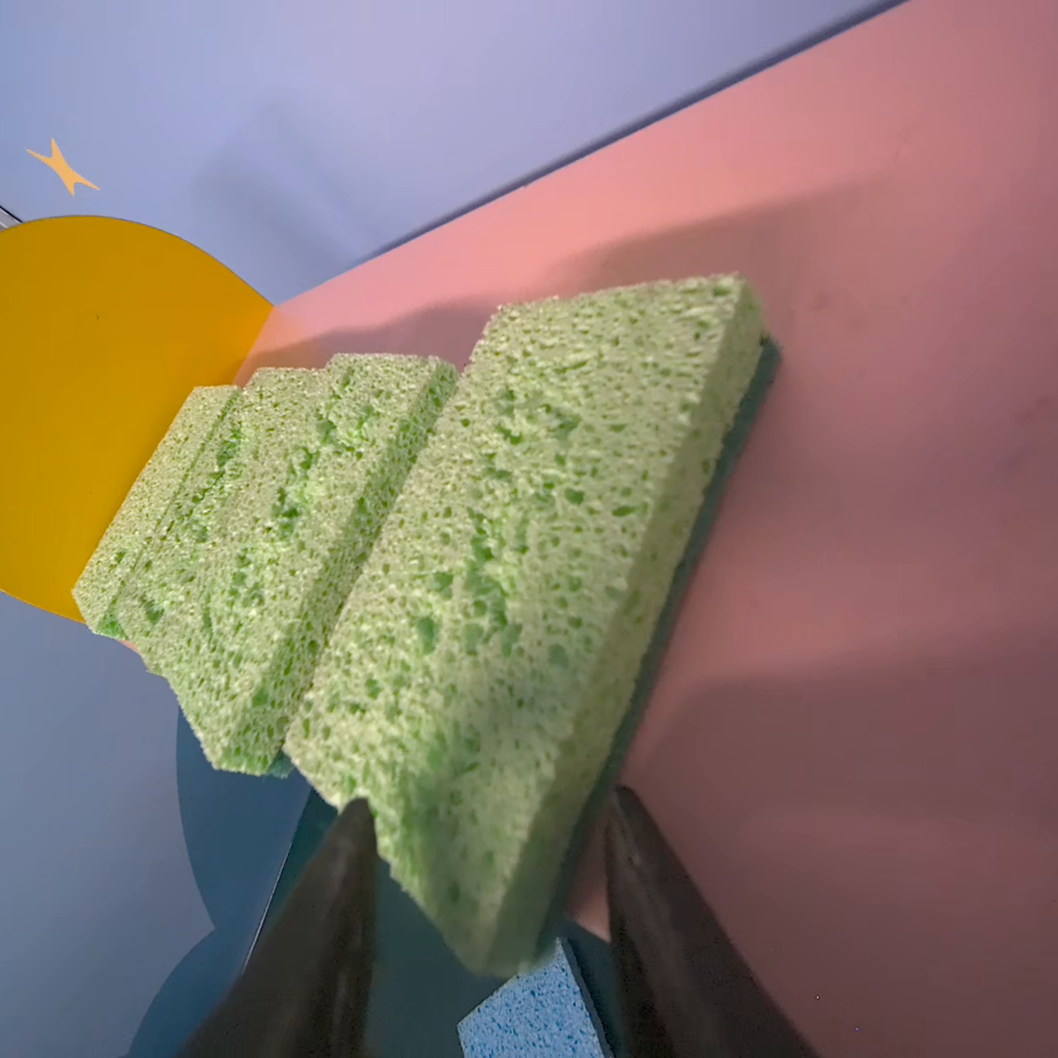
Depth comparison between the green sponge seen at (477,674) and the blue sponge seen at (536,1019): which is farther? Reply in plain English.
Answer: Seen from the camera, of the green sponge seen at (477,674) and the blue sponge seen at (536,1019) the further one is the blue sponge.
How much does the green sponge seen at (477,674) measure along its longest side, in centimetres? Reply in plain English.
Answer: At its longest, the green sponge seen at (477,674) measures roughly 11.8 cm.
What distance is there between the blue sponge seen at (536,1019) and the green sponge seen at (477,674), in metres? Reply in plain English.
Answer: A string stretched from the blue sponge seen at (536,1019) to the green sponge seen at (477,674) would measure 0.509 m.
